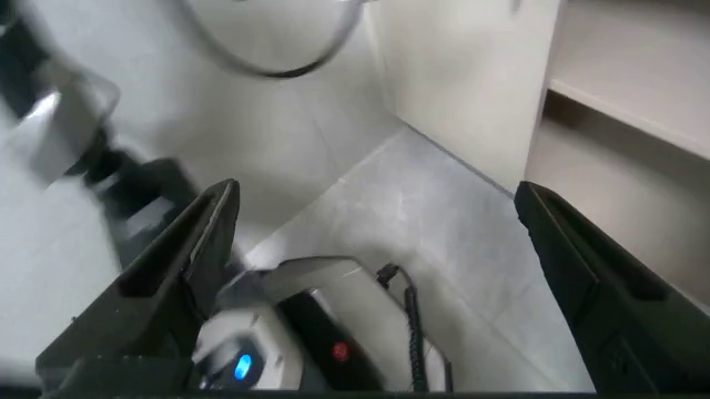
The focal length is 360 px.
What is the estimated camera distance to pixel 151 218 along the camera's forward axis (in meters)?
0.514

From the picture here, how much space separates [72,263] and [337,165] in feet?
2.140

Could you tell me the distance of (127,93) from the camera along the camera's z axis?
2.101ft

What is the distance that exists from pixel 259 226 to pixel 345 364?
519 millimetres

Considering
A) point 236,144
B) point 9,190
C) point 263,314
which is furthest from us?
point 236,144

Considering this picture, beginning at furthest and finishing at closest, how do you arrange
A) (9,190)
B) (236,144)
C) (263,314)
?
1. (236,144)
2. (9,190)
3. (263,314)

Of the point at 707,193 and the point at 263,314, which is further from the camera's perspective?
the point at 707,193

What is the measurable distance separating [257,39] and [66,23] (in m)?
0.301

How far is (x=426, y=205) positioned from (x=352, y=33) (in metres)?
0.439

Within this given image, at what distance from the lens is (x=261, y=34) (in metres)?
0.702

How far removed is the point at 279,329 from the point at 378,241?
496mm

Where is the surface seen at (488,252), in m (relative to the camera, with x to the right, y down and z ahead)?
(0.295, 0.120, 0.795)

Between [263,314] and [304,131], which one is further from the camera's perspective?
[304,131]

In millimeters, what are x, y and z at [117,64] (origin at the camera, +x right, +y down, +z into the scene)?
(-403, -225, 603)

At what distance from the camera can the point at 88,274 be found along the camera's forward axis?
759mm

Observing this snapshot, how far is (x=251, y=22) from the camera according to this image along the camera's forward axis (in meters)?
0.678

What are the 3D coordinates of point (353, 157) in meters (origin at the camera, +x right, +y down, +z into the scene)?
(-0.005, -0.115, 1.047)

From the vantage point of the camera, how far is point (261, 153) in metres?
0.867

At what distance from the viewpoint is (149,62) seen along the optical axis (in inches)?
24.68

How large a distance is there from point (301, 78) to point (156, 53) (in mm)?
291

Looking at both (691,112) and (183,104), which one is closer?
(691,112)

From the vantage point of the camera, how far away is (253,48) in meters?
0.708

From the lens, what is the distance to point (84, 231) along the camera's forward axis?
0.697 meters
